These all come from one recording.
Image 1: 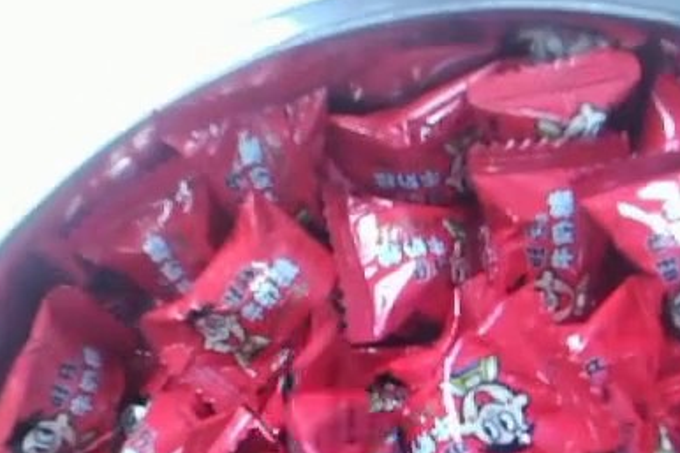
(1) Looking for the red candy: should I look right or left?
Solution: right
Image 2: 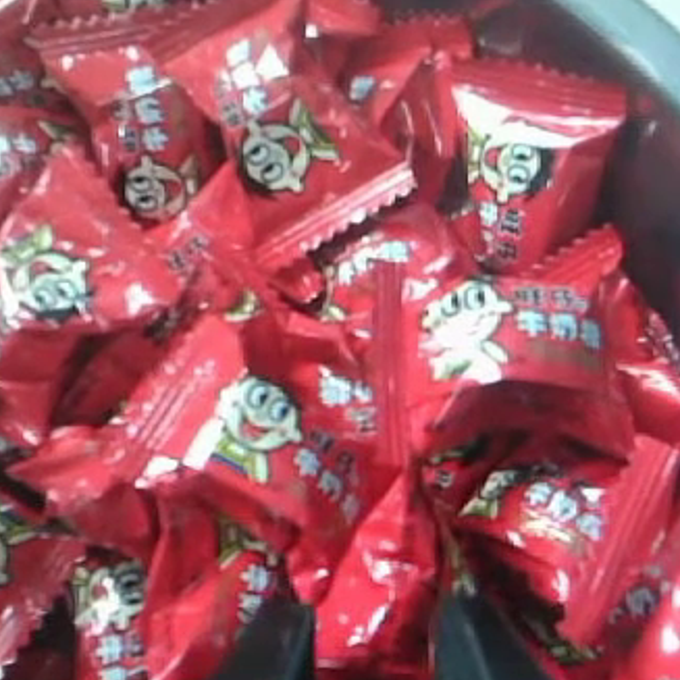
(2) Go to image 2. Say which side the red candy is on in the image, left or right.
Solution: right
